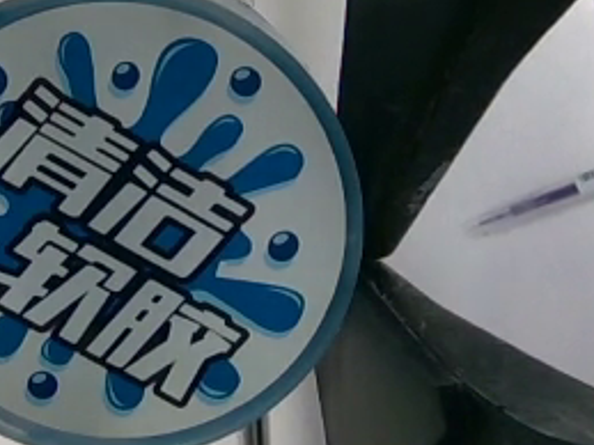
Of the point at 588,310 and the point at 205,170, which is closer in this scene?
the point at 205,170

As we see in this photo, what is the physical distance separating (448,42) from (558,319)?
34.8 cm

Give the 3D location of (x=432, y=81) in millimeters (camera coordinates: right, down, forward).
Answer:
(15, -16, 103)

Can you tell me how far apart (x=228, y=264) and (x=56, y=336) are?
24 mm

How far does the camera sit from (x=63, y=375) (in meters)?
0.12

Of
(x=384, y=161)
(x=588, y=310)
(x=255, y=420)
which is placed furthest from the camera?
(x=588, y=310)

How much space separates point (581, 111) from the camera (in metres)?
0.42

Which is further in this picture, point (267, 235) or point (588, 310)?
point (588, 310)

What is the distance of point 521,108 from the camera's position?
433mm

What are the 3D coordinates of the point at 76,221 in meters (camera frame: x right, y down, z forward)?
(-0.028, 0.000, 0.111)

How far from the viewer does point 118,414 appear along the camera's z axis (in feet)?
0.39

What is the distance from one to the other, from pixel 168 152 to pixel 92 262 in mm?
17

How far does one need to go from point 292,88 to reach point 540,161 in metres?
0.34

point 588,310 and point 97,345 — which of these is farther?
point 588,310

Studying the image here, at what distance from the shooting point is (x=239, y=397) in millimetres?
111

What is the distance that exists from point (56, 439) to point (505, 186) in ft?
1.13

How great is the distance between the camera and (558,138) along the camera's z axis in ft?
1.40

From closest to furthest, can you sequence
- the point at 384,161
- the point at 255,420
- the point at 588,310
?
the point at 255,420, the point at 384,161, the point at 588,310

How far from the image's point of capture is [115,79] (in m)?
0.11

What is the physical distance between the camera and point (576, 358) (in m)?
0.42

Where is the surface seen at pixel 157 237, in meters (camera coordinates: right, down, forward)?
(-0.018, 0.002, 0.113)

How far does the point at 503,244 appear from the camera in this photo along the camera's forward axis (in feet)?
1.43

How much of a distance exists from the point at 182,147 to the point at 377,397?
0.04 m
